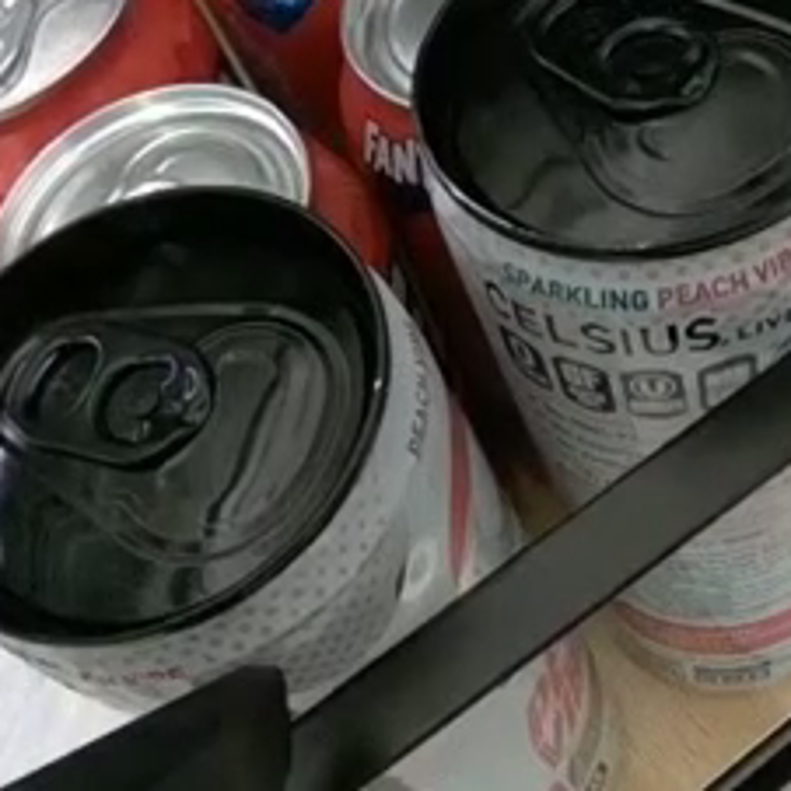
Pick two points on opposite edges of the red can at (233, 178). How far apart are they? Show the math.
Real size ≈ 5.6 cm
Edge pixels: (24, 175), (363, 181)
Size in the image = √((363 − 24)² + (181 − 175)²) = 339 px
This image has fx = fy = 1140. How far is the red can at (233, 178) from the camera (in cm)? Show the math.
Distance = focal length × real size / size in the image = 1140 × 5.6 / 339 = 18.8 cm
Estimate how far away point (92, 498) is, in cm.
11.7
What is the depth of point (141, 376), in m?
0.122
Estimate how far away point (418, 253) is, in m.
0.194
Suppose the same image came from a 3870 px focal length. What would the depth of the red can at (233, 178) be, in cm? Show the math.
Distance = focal length × real size / size in the image = 3870 × 5.6 / 339 = 63.9 cm
